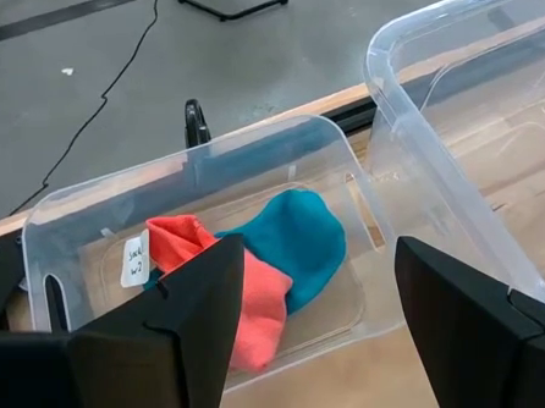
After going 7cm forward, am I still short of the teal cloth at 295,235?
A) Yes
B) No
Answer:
A
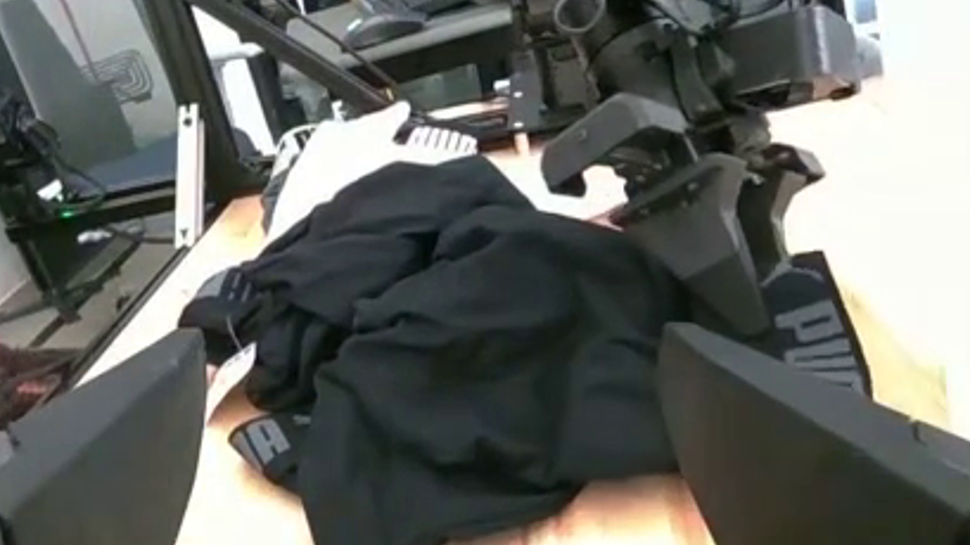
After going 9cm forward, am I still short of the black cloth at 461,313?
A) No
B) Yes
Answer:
B
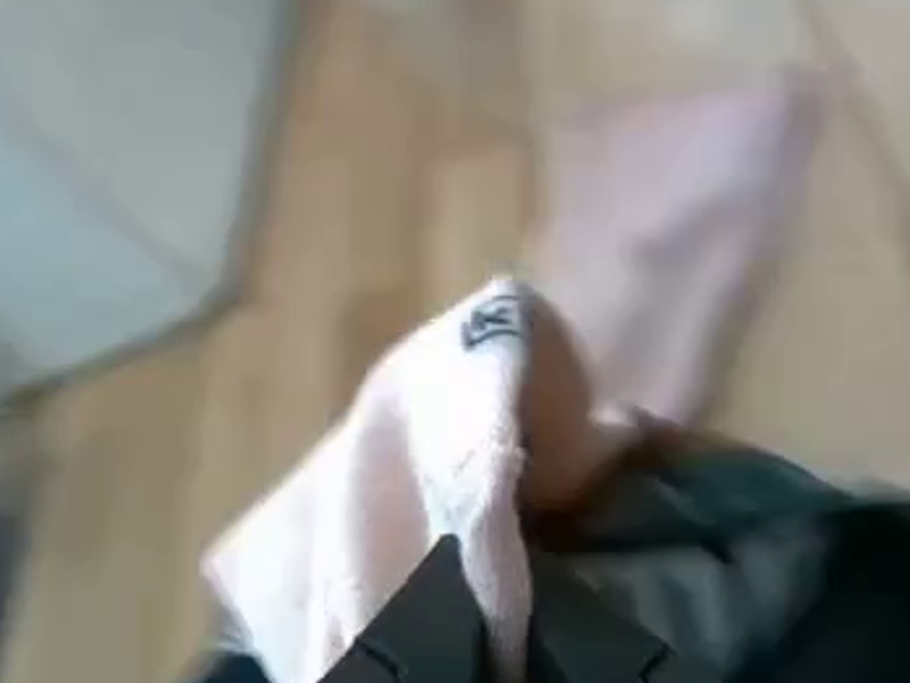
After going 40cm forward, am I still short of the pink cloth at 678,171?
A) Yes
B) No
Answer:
B
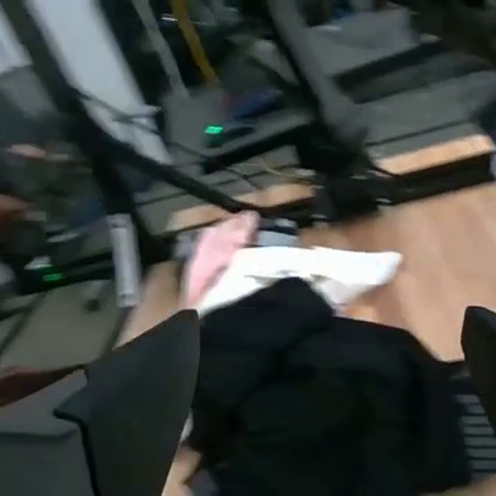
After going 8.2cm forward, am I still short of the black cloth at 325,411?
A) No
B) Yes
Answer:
B
